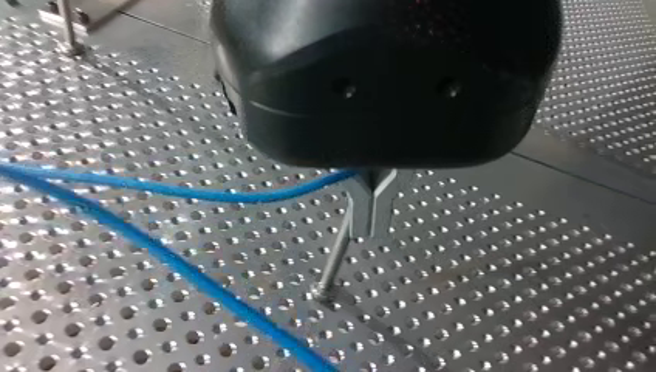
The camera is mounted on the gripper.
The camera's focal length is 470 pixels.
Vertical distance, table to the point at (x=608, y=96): 0.0 cm
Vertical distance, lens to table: 26.0 cm
